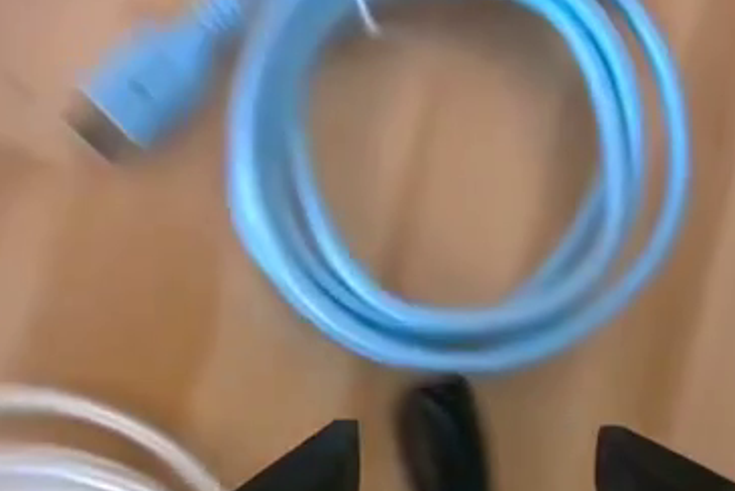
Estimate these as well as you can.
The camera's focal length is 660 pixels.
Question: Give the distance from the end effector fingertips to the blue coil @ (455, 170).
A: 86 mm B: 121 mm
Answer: B

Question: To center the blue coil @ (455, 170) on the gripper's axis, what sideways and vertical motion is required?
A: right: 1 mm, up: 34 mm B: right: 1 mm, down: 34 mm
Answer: A

